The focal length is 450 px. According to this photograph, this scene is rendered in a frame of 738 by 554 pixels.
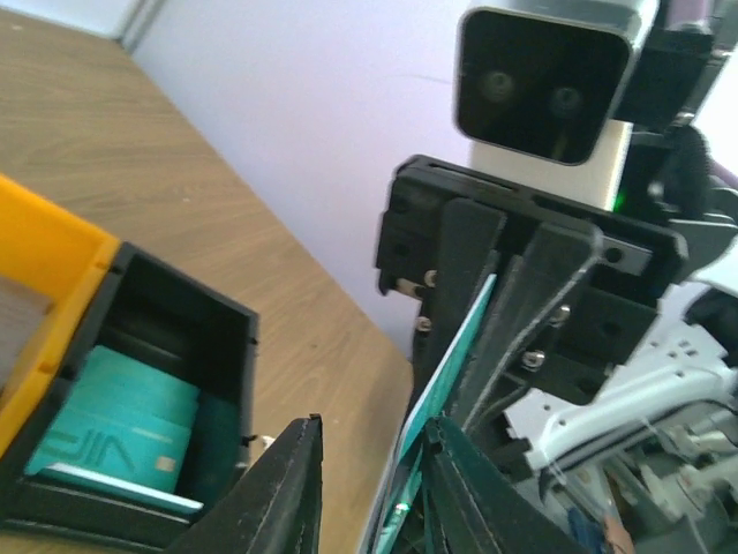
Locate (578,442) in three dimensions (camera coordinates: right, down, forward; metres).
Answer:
(0.199, 0.152, 0.423)

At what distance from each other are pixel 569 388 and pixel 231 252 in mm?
468

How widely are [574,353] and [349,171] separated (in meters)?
0.581

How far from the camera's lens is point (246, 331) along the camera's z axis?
1.198 feet

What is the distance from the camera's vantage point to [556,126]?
0.131m

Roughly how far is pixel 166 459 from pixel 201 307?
116 millimetres

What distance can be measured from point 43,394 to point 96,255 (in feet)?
0.355

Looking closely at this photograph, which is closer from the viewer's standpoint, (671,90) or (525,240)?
(671,90)

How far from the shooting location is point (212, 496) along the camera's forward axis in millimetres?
274

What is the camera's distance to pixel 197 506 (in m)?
0.265

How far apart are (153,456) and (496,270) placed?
0.885 ft

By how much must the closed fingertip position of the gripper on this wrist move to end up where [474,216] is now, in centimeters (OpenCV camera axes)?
(3.4, -5.5, 5.2)

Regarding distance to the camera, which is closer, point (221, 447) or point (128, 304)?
point (221, 447)

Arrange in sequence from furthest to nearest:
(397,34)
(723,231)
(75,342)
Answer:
(397,34) > (75,342) > (723,231)

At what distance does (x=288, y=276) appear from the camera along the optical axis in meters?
0.626

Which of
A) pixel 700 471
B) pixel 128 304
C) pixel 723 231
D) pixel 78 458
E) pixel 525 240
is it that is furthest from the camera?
pixel 700 471

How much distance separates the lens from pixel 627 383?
40.9 cm

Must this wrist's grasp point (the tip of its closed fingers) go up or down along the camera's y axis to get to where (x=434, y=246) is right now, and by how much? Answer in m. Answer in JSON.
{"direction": "up", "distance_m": 0.048}

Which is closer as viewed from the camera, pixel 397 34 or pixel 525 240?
pixel 525 240

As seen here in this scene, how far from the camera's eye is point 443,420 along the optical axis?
88mm

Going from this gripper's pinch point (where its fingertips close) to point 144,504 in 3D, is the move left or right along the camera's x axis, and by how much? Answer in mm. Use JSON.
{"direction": "left", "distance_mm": 124}

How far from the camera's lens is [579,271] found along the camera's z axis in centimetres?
13.3

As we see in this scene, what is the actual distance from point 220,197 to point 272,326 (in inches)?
8.49

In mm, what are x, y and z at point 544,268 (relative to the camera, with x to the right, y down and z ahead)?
(53, -4, 134)

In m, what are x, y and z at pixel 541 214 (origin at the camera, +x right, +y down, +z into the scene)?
(0.057, -0.022, 0.148)

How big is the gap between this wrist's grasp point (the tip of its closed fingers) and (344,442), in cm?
41.4

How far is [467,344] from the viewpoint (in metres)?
0.121
